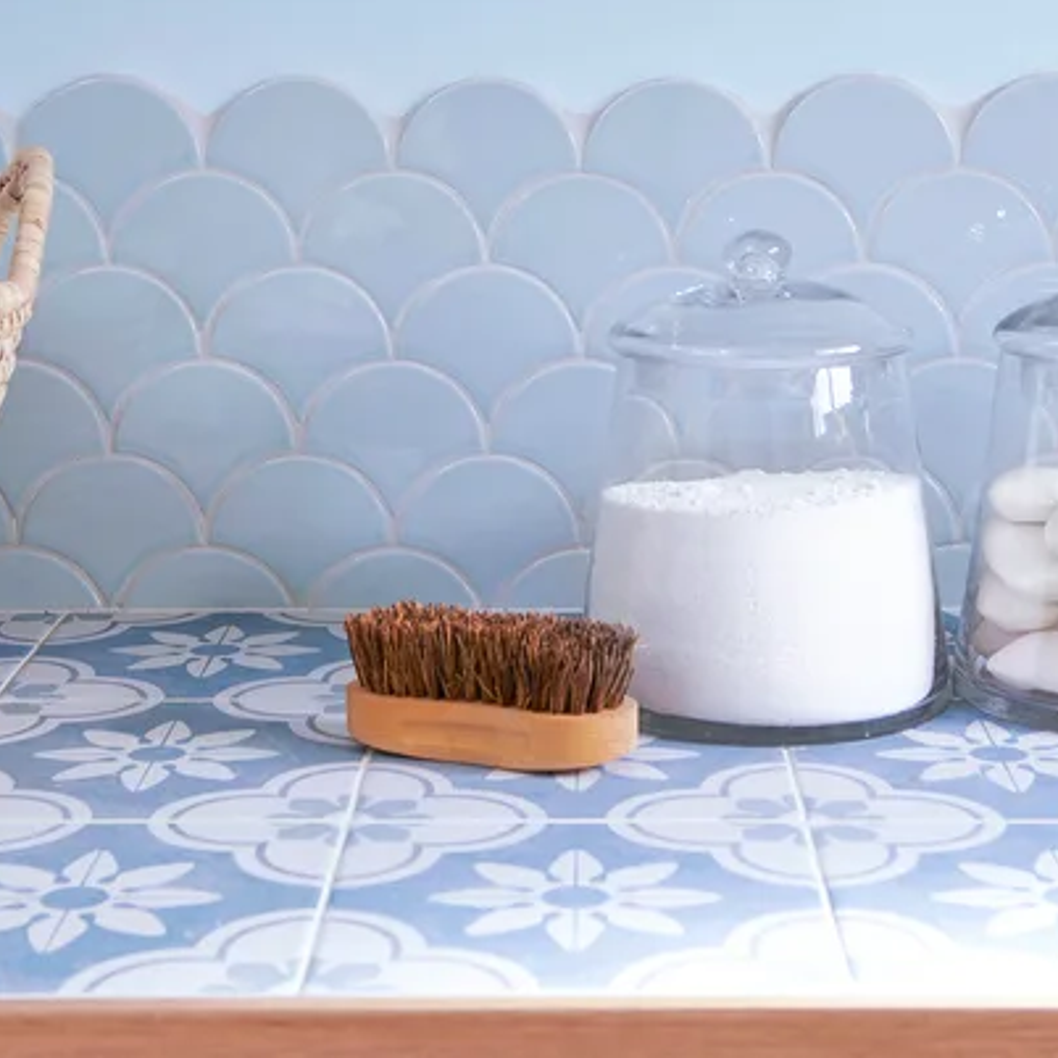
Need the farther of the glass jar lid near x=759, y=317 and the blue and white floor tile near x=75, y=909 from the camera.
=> glass jar lid
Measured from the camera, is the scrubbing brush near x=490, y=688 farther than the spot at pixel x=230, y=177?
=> No.
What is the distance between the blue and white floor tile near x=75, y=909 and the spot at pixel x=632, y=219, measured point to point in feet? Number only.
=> 1.9
